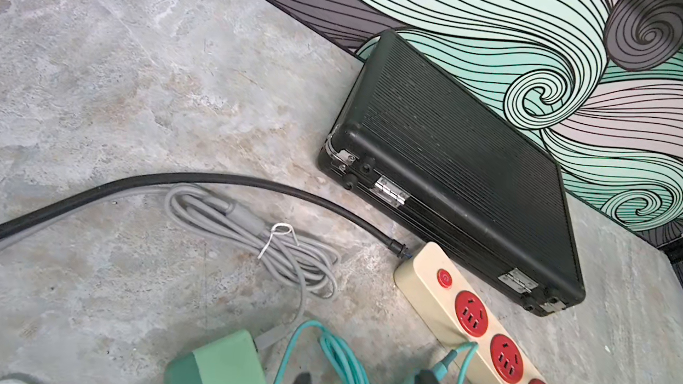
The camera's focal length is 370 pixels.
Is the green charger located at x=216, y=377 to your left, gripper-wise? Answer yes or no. Yes
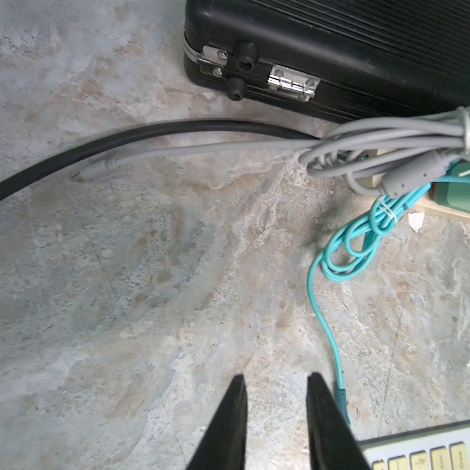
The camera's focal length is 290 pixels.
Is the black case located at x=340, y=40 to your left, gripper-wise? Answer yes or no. No
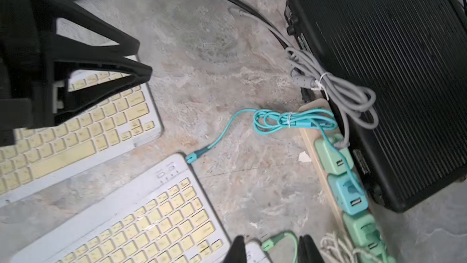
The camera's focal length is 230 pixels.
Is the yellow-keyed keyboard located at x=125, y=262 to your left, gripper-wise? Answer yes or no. Yes
